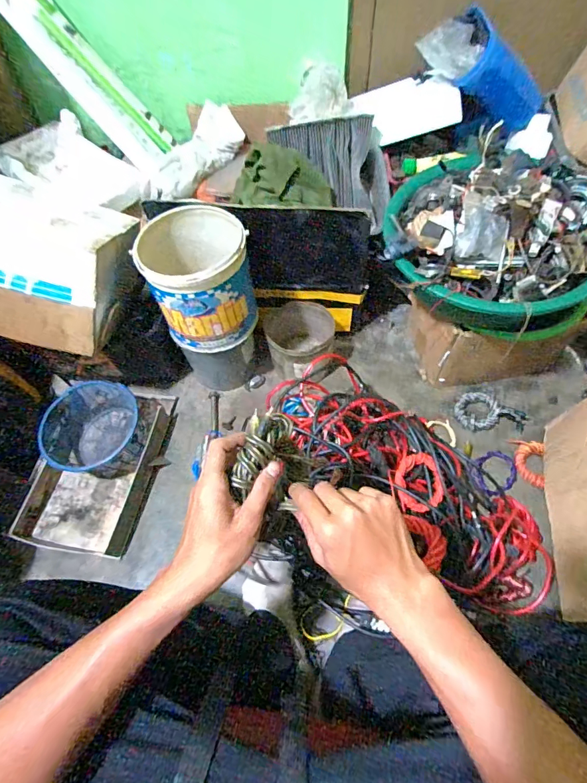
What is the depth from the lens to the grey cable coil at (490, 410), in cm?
83.0
